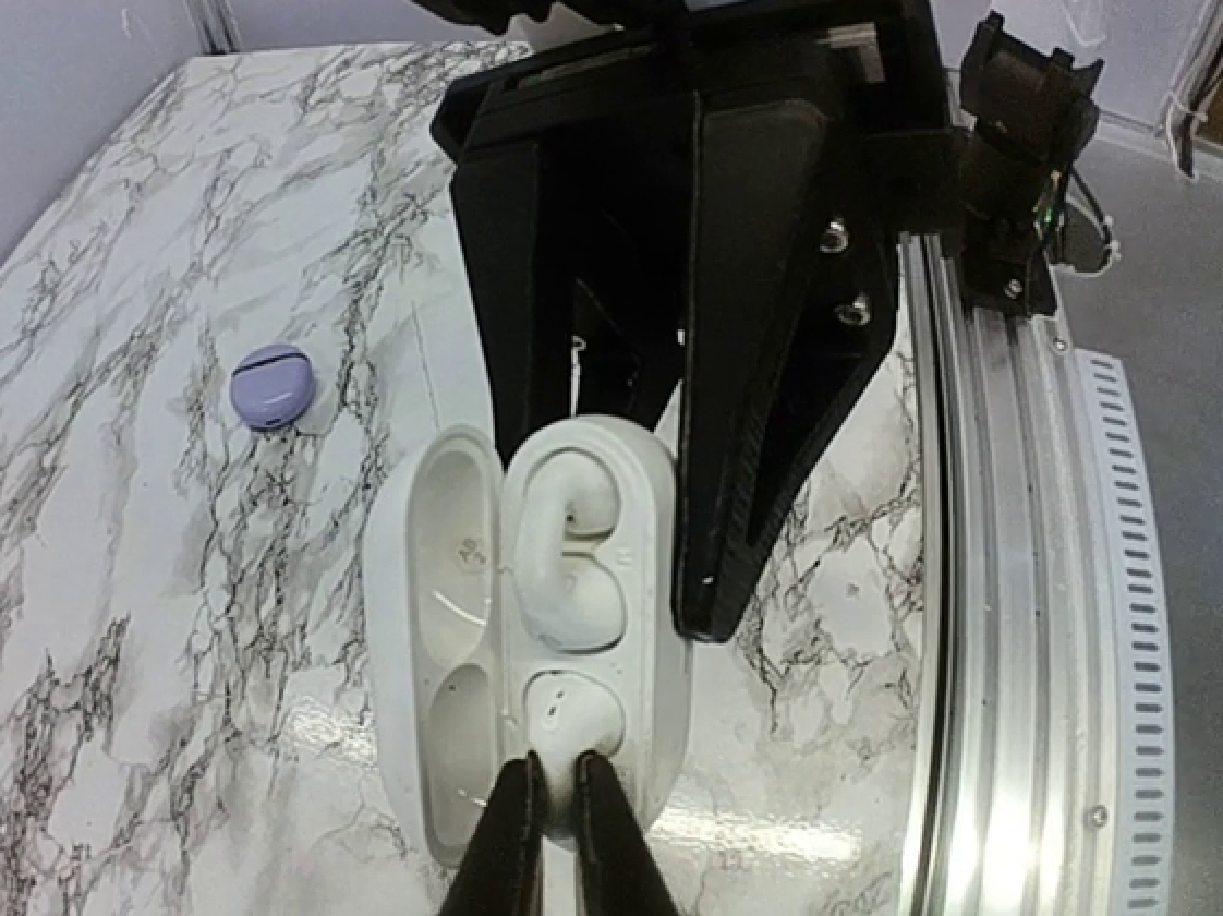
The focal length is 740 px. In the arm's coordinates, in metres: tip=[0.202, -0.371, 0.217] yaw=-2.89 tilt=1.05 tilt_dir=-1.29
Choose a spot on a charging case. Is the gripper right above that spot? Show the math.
Charging case: pixel (478, 692)
Going straight down, the gripper lands at: (591, 841)
Offset right in the picture ~ -0.011 m
Offset up in the picture ~ 0.014 m
Picture right, in the arm's axes = (cos(yaw), sin(yaw)) = (cos(-2.89), sin(-2.89)) = (-0.969, -0.249)
Picture up, in the arm's axes = (-sin(yaw), cos(yaw)) = (0.249, -0.969)
Move = offset right * picture right + offset up * picture up = -0.011 * (-0.969, -0.249) + 0.014 * (0.249, -0.969) = (0.014, -0.011) m
New position = tip + move = (0.202, -0.371) + (0.014, -0.011) = (0.216, -0.382) m
Length of the move = sqrt(0.014**2 + (-0.011)**2) = 0.018 m
Lined up (within 0.02 m)? 0.018 < 0.02, so yes
